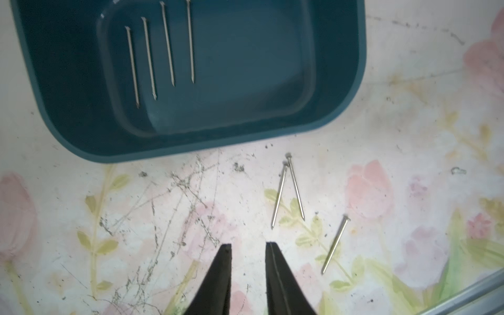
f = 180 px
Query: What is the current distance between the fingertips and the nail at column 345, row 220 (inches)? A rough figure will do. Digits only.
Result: 6
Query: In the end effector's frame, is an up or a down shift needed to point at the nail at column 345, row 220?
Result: down
